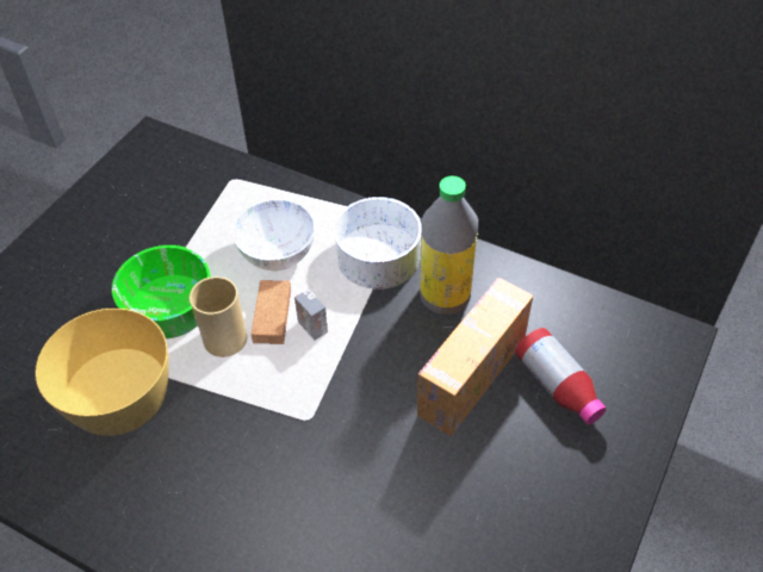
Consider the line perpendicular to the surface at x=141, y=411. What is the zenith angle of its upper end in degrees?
~78°
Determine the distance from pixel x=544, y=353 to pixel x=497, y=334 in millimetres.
~76 millimetres
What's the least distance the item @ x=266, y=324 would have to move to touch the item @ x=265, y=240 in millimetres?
~14 millimetres
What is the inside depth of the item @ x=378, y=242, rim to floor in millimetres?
~53 millimetres
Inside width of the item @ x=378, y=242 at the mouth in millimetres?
~115 millimetres
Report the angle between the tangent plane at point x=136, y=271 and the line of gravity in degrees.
~8°
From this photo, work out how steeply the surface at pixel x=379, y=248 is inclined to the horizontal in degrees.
~0°
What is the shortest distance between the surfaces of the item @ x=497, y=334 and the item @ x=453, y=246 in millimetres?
~43 millimetres
